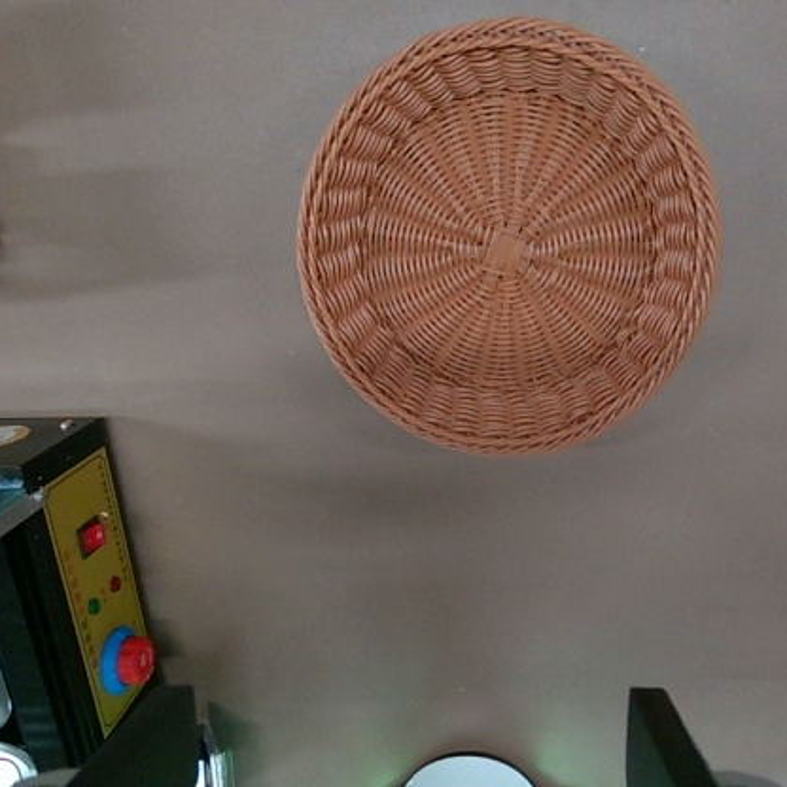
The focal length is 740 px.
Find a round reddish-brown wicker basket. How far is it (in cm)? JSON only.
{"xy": [511, 218], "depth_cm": 54.4}
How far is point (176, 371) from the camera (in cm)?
61.2
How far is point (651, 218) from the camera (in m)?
0.53
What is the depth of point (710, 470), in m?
0.62
